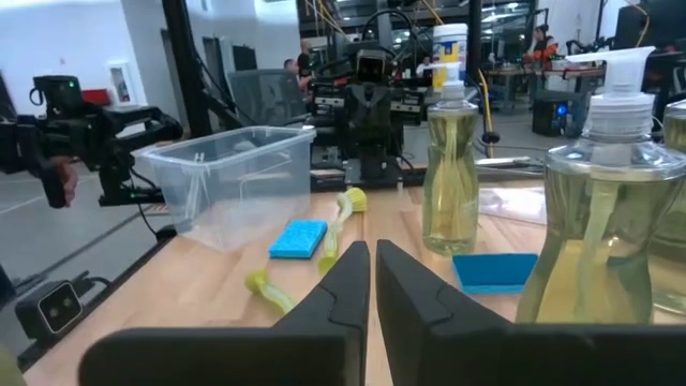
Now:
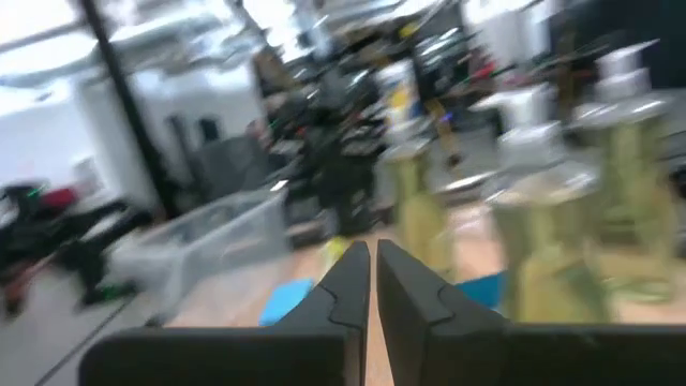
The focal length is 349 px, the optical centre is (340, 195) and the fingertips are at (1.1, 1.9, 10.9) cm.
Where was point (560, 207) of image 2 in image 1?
[633, 188]
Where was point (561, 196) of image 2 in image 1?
[641, 175]
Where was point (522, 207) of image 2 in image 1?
[590, 179]
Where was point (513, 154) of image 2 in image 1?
[597, 118]
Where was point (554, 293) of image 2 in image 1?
[593, 280]
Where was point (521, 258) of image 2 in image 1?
[562, 238]
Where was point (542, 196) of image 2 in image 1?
[619, 171]
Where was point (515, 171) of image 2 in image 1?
[593, 138]
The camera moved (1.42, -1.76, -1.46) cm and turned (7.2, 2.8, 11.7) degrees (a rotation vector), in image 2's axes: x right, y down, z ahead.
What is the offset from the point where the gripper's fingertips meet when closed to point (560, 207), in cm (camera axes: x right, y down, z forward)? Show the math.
In image 1: (633, 188)
Lens distortion: small
Without the rotation = (633, 188) rotated by (-7.2, -2.8, -11.7) degrees = (601, 176)
Shift in x = 601 - 560 = 41 px
Pixels from centre = 601 - 340 = 261 px
Depth = (focal length × move right - pixels from centre × move ahead) / shift = (349 × 1.42 - 261 × (-1.46)) / 41 = (495.58 - (-381.06)) / 41 = 876.64 / 41 = 21.4 cm
Right of the camera = (x - centre x) × depth / focal length = (560 - 340) × 21.4 / 349 = 13.5 cm
Down from the camera = (y - centre y) × depth / focal length = (207 - 195) × 21.4 / 349 = 0.7 cm
From the fingertips = (right, down, depth) - fingertips = (13.5, 0.7, 21.4) - (1.1, 1.9, 10.9) = (12.4, -1.2, 10.5) cm
Between the fingers? no
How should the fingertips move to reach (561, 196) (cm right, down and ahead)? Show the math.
In image 1: (641, 175)
Lens distortion: small
Without the rotation = (641, 175) rotated by (-7.2, -2.8, -11.7) degrees = (604, 162)
Shift in x = 604 - 561 = 43 px
Pixels from centre = 604 - 340 = 264 px
Depth = (focal length × move right - pixels from centre × move ahead) / shift = (349 × 1.42 - 264 × (-1.46)) / 43 = (495.58 - (-385.44)) / 43 = 881.02 / 43 = 20.5 cm
Right of the camera = (x - centre x) × depth / focal length = (561 - 340) × 20.5 / 349 = 13.0 cm
Down from the camera = (y - centre y) × depth / focal length = (196 - 195) × 20.5 / 349 = 0.1 cm
From the fingertips = (right, down, depth) - fingertips = (13.0, 0.1, 20.5) - (1.1, 1.9, 10.9) = (11.9, -1.8, 9.6) cm
Between the fingers? no
